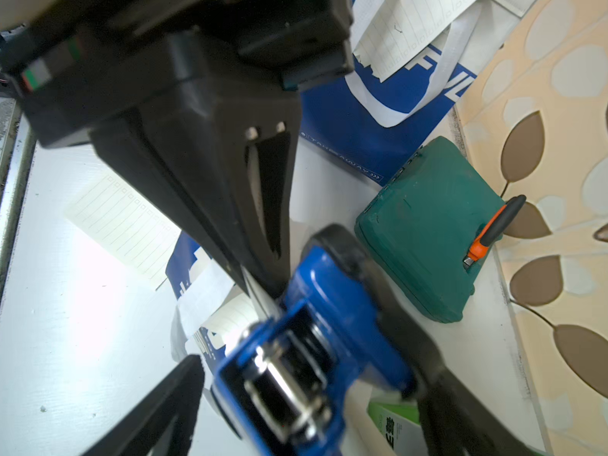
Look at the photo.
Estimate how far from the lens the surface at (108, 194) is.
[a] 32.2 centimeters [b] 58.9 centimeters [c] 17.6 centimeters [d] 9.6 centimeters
a
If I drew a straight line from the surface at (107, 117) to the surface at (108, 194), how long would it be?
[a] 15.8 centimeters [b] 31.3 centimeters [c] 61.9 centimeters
b
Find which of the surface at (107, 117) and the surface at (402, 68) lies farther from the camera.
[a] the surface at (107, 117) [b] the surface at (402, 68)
b
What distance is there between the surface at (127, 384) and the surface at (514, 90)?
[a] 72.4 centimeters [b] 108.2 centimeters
a
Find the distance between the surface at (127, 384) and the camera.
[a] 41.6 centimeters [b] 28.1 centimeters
b
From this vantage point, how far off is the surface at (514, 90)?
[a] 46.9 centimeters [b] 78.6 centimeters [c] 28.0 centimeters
a
